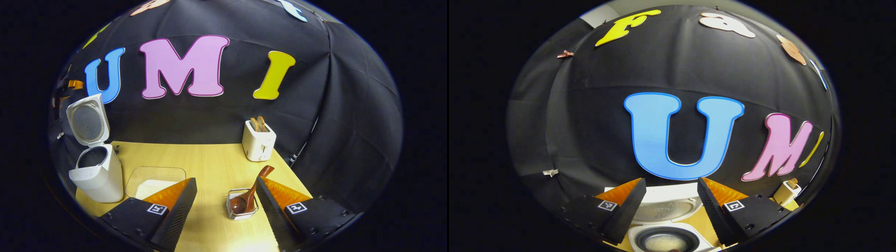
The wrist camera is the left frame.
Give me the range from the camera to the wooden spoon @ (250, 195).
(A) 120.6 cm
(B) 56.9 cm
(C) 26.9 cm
C
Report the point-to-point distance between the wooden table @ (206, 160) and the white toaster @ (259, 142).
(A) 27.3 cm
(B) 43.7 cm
A
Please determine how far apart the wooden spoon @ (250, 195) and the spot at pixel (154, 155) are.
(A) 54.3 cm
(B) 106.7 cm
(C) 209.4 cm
A
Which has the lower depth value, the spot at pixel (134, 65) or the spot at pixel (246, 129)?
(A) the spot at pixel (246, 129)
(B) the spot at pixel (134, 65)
B
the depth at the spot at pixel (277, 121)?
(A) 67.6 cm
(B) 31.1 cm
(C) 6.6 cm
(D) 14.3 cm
A
